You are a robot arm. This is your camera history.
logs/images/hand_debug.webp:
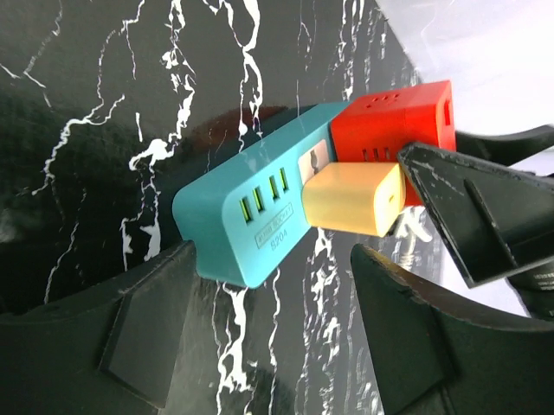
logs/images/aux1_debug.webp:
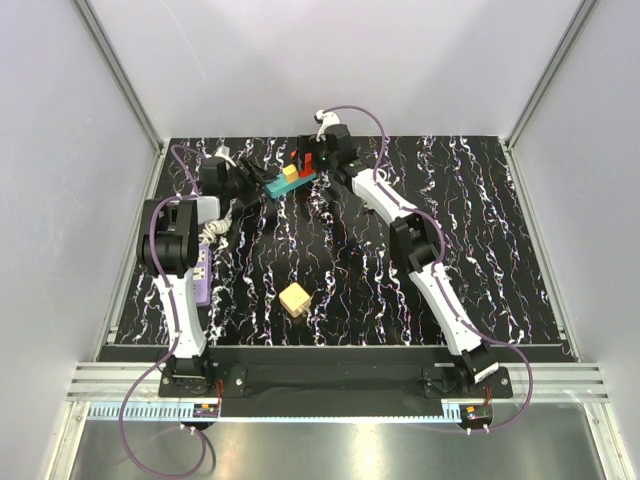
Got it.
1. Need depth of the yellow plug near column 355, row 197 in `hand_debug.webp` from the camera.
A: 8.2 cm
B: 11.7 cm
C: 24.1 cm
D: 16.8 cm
D
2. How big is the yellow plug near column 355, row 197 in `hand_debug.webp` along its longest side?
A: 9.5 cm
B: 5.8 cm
B
